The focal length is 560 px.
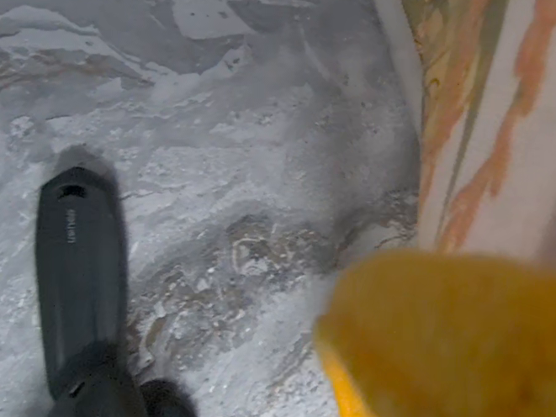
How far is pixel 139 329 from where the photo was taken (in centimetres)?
26.7

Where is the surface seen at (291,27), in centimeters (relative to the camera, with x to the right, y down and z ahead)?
(0.9, -7.6, 26.3)

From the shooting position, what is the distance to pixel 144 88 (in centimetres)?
27.1

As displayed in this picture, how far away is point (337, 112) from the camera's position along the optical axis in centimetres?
25.8

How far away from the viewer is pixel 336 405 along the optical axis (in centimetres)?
25.3

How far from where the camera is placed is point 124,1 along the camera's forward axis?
10.75 inches

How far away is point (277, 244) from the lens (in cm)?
26.0

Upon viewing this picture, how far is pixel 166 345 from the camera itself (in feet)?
0.871

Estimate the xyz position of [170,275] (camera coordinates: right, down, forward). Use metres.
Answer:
(-0.042, 0.027, 0.266)

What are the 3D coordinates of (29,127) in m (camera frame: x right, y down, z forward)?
(-0.098, -0.032, 0.276)

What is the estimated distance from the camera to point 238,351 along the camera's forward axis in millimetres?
261

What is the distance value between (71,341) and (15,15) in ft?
0.430

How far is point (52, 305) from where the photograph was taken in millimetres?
257
